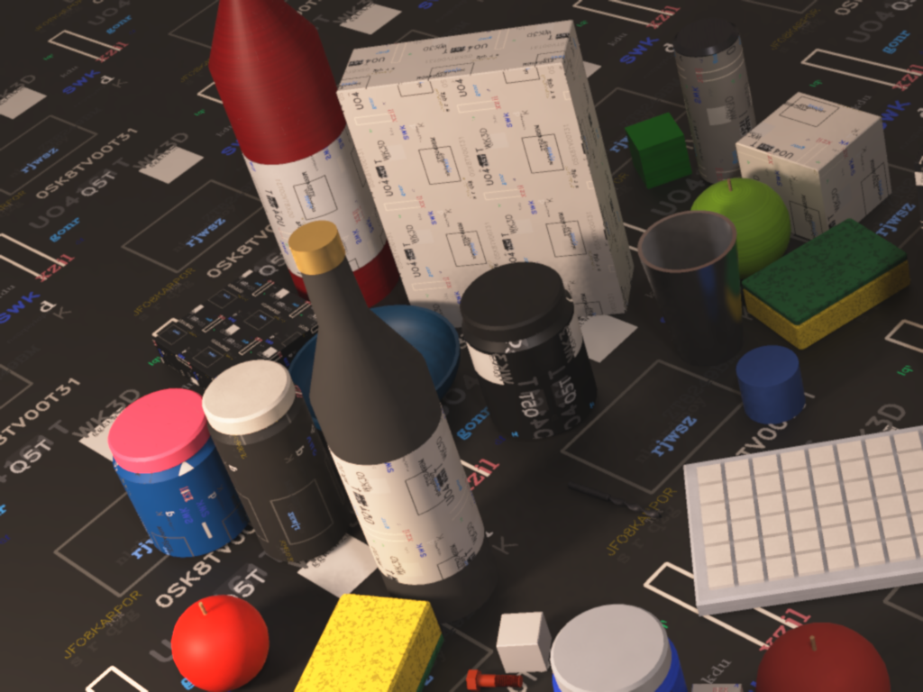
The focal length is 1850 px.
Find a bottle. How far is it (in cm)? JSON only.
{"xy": [391, 441], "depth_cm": 113.6}
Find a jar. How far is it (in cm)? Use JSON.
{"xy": [527, 350], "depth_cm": 129.3}
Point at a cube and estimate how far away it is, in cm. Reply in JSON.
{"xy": [658, 150], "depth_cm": 153.7}
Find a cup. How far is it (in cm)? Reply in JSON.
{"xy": [697, 292], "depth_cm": 131.2}
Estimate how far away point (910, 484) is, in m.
1.203
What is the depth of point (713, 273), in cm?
130.3
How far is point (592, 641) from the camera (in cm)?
103.1
